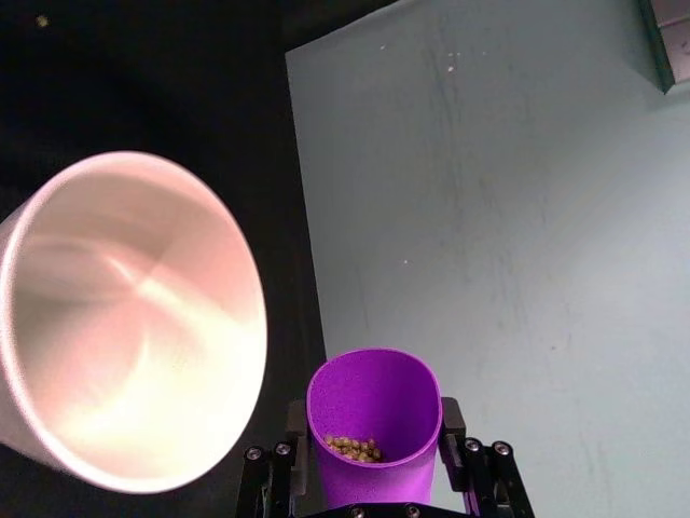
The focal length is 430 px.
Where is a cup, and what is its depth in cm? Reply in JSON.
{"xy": [133, 313], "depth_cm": 22.9}
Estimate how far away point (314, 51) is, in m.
0.841
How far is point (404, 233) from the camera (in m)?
0.744
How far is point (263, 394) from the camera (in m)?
0.366
